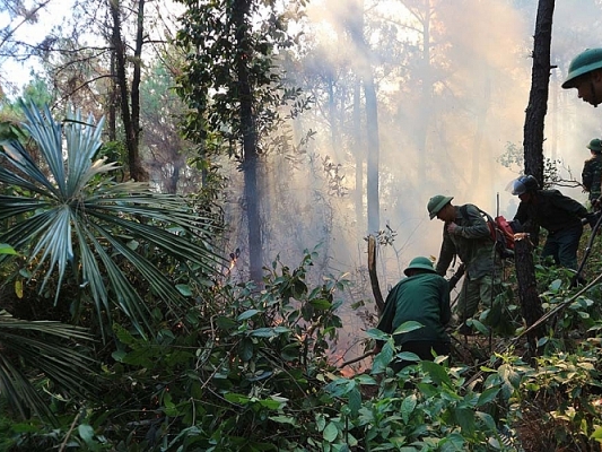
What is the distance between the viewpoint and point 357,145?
28.9 m

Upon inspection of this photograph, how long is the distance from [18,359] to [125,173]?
6156mm

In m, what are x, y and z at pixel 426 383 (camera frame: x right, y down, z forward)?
(0.49, 0.62, 1.88)

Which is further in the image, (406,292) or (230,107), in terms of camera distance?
(230,107)

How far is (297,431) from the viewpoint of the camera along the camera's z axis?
7.60 feet

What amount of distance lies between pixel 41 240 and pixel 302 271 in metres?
1.65

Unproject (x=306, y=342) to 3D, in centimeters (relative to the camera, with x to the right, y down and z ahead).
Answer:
(3, 69, 284)

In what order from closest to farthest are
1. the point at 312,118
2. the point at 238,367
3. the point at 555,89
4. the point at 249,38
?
the point at 238,367, the point at 249,38, the point at 312,118, the point at 555,89

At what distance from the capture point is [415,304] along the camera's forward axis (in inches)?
134

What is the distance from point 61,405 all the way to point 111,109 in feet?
24.7

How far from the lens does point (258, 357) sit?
98.9 inches

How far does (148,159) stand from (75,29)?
8499mm

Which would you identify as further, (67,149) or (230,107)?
(230,107)

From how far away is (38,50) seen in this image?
26.3 feet

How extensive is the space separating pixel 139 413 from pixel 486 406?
1.67 meters

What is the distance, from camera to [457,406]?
5.47 ft

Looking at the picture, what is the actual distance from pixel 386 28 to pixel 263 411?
31.9 m

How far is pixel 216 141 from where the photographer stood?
8.96 metres

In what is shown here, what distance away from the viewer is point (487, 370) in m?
1.93

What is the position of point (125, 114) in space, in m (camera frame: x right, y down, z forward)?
(-2.79, -1.77, 7.62)

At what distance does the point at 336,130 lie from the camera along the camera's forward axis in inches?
1120

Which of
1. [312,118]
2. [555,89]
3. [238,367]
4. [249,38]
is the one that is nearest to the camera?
[238,367]

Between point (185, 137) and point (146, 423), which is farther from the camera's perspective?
point (185, 137)
